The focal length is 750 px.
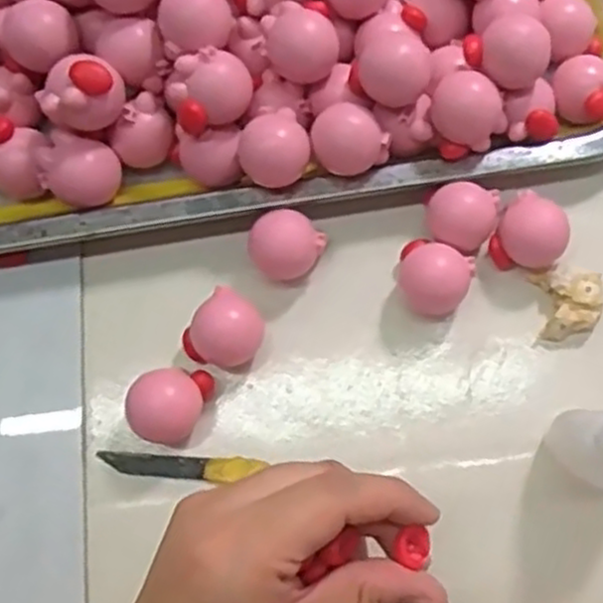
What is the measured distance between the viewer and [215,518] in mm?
238

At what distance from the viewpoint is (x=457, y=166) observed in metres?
0.317

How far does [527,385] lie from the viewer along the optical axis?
0.314 meters

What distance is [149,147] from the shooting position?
335mm

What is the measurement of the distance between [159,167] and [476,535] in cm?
21.1

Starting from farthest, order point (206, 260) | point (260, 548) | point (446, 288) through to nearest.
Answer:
point (206, 260), point (446, 288), point (260, 548)

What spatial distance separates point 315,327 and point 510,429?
0.094 metres

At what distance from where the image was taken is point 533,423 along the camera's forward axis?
0.310 meters

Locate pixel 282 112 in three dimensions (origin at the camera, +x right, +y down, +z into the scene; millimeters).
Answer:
(-7, -79, 311)

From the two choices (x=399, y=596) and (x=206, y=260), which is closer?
(x=399, y=596)

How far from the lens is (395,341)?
0.325m

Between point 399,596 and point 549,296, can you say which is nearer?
point 399,596

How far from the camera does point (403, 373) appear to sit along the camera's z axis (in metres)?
0.323

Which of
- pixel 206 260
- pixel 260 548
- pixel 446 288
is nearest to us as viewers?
pixel 260 548

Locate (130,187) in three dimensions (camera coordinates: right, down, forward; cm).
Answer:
(-7.5, -5.1, 34.2)

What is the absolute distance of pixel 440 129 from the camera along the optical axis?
308mm

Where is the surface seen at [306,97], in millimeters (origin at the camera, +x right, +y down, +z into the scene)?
(3, -90, 329)

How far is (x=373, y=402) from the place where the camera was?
323mm

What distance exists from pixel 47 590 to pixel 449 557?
16.1 cm

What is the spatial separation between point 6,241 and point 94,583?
144 millimetres

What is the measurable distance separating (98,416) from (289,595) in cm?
13.0

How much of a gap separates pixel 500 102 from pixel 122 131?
15.9 cm
